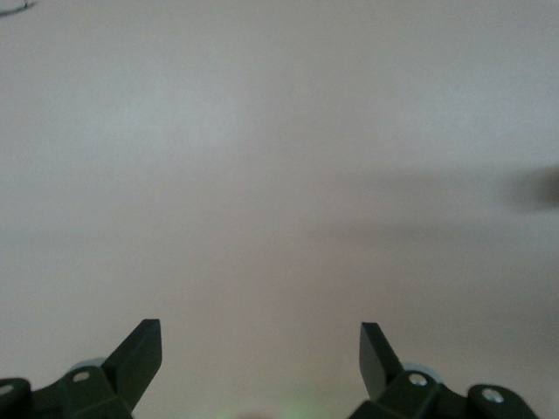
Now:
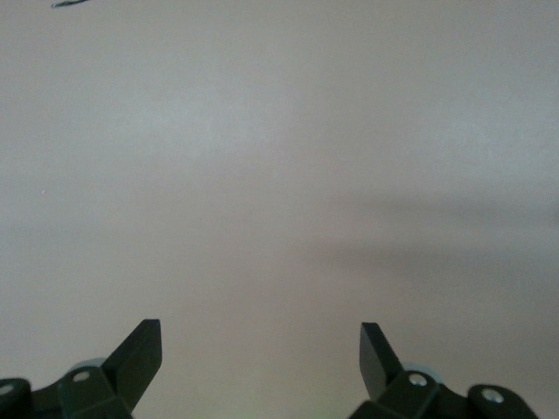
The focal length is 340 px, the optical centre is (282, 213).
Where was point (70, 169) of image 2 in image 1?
[21, 187]
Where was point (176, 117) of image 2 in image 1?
[125, 128]
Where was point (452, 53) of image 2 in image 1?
[388, 50]
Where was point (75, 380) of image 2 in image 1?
on the gripper
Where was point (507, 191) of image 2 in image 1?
[449, 179]
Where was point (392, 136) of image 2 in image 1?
[337, 134]
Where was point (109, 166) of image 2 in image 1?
[62, 181]
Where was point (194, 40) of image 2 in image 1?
[135, 51]
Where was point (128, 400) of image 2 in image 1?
on the gripper
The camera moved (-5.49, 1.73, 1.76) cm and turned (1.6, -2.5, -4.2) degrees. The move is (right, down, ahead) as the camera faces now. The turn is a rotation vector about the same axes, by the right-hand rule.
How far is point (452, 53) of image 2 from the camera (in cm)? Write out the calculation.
In image 1: (388, 50)
Lens distortion: small
With the camera's turn undone = (388, 50) rotated by (-1.6, 2.5, 4.2) degrees = (414, 68)
Disparity in x = 414 - 452 = -38 px
Pixels from centre = 414 - 282 = 132 px
Depth = (focal length * move right - pixels from centre * move ahead) / disparity = (340 * (-5.49) - 132 * 1.76) / (-38) = (-1866.6 - 232.32) / (-38) = -2098.92 / (-38) = 55.2 cm
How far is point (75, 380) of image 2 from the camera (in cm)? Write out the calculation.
In image 1: it moves with the camera, so can't triangulate
Estimated depth: about 10.1 cm
